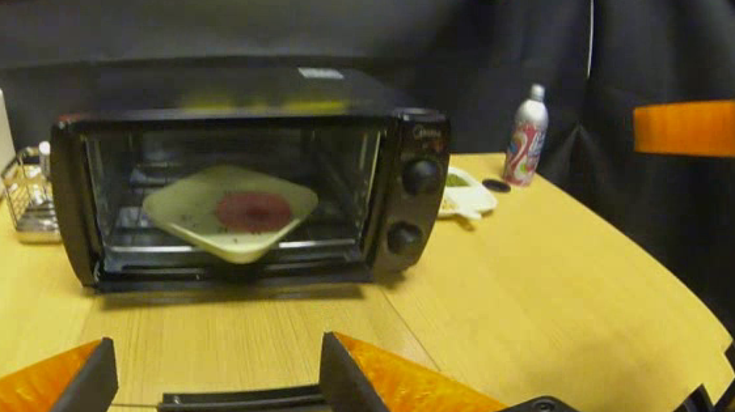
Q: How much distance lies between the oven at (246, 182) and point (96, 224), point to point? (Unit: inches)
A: About 6.7 inches, straight-line.
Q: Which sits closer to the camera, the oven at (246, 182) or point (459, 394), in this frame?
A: Closer: point (459, 394)
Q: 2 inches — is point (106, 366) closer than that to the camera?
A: No
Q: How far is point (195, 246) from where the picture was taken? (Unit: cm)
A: It's 34.5 centimetres away.
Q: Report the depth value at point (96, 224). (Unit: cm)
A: Point (96, 224) sits about 29.4 centimetres away.
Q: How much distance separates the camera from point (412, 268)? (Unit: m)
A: The camera is 0.445 metres from point (412, 268).
